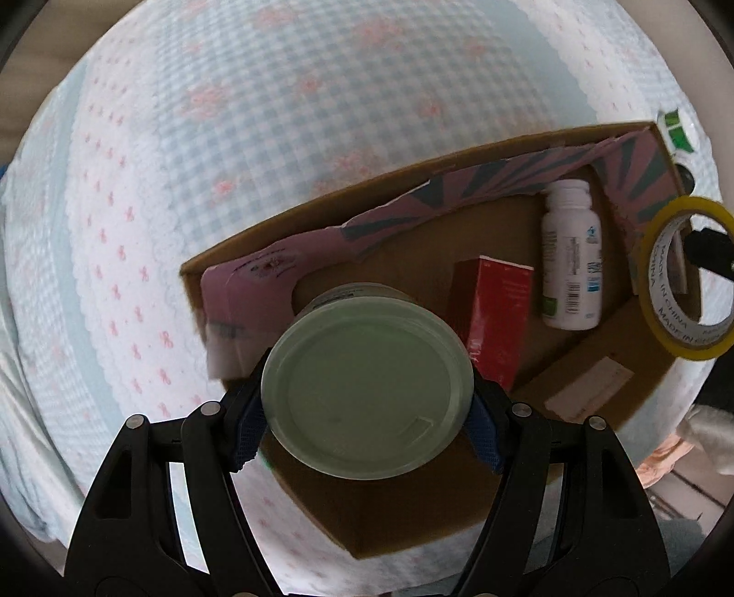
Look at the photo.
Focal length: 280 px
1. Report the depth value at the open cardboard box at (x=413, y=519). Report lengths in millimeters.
125 millimeters
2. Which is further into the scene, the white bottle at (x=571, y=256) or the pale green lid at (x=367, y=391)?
the white bottle
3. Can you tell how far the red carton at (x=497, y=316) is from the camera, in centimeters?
15.0 centimeters
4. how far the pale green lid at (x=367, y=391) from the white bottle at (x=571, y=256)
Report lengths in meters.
0.159 meters
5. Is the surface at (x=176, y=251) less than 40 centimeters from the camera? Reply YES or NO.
YES
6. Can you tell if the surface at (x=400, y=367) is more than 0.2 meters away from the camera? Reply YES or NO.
NO
